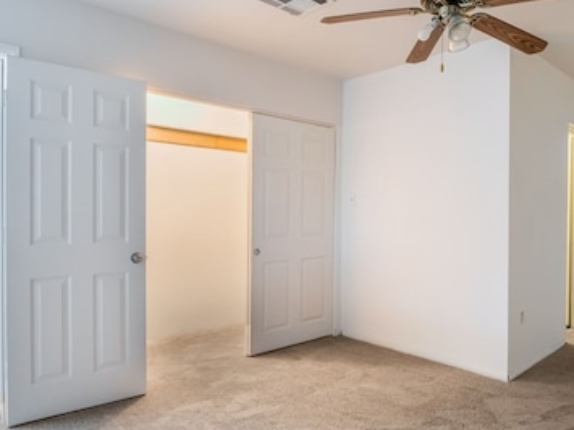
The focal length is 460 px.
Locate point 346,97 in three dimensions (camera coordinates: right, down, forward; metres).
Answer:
(0.62, -1.20, 4.71)

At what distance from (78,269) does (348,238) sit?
2.58 metres

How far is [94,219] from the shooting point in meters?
3.04

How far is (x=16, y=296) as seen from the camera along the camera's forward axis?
2.77 m

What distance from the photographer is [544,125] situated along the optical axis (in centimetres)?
386

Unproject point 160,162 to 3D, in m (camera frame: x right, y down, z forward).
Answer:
(-1.25, -0.52, 4.71)

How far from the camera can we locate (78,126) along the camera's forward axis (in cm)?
296

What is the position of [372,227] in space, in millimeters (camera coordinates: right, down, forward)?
(837, 119, 4425)

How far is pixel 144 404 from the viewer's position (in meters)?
3.04

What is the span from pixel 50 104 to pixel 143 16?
92 centimetres

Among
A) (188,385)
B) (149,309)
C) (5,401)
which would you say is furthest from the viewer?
(149,309)

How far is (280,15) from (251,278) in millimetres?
2164

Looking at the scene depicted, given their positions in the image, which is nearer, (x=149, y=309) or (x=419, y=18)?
(x=419, y=18)

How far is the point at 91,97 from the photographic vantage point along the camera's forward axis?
3001mm

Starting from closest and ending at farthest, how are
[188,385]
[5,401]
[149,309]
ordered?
[5,401], [188,385], [149,309]

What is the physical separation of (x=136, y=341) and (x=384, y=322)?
2.25m

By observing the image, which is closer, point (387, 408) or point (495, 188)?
point (387, 408)

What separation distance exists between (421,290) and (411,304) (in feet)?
0.58

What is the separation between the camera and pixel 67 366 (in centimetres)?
293

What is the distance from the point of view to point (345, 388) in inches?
129

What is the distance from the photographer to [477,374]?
3.51 m

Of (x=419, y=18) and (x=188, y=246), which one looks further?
(x=188, y=246)

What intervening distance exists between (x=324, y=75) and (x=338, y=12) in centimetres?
152
